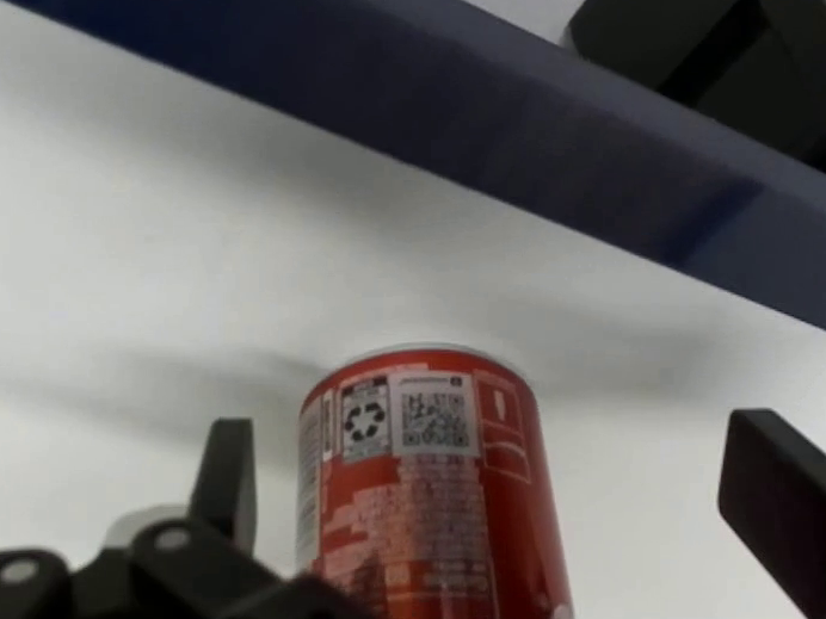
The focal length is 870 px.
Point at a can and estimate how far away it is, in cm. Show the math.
Pixel: (430, 489)
Edges: (298, 513), (549, 483)
Size in the image = sqrt((549 - 298)^2 + (513 - 483)^2) = 253 px
Real size: about 5.6 cm
Depth = focal length * real size / size in the image = 870 * 5.6 / 253 = 19.3 cm
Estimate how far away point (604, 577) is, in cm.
26.9
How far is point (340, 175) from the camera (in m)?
0.16
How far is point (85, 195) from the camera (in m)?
0.17
